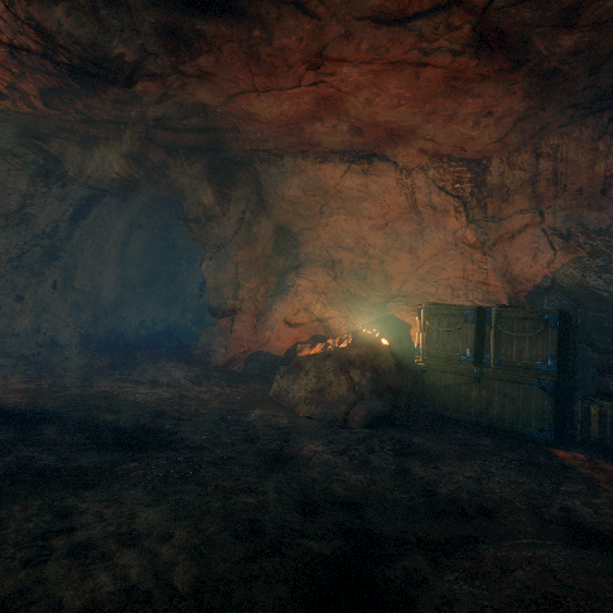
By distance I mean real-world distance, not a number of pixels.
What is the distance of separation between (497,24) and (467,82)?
4.27 feet

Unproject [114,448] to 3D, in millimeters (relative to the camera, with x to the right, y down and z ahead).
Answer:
(-2097, 1545, 4636)

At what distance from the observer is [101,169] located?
10.2m

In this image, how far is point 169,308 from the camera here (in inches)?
769

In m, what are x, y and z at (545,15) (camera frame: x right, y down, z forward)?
(2.52, -3.07, 3.99)

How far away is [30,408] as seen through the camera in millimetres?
5910

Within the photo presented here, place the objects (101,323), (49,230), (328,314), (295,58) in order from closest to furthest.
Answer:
(295,58), (328,314), (49,230), (101,323)

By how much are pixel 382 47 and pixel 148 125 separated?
521cm

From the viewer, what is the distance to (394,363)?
640 cm

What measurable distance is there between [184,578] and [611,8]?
603cm

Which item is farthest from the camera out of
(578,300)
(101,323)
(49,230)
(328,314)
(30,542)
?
(101,323)

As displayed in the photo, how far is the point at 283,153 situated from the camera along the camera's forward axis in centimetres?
917

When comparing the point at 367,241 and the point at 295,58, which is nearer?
the point at 295,58

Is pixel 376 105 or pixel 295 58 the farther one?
pixel 376 105

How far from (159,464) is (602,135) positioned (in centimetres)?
793

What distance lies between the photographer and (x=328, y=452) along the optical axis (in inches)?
177

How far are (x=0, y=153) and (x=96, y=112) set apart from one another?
4703 millimetres

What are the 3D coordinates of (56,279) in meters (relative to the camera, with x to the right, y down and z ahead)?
(-7.36, -0.83, 12.36)

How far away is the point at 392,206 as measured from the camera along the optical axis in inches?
374

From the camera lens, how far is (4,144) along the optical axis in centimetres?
930

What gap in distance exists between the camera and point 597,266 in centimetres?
691

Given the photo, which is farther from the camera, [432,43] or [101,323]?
[101,323]

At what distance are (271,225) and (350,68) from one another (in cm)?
579
